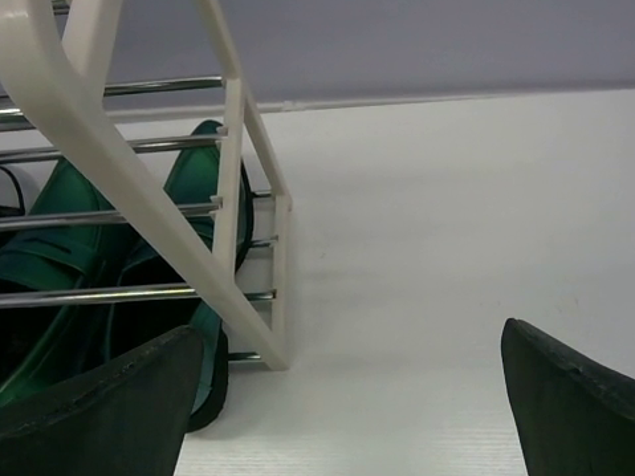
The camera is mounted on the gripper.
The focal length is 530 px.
**Fingertips to the dark green loafer located at (8, 353): how far? Tell me briefly.**
The fingertips are 38.6 cm from the dark green loafer located at (8, 353).

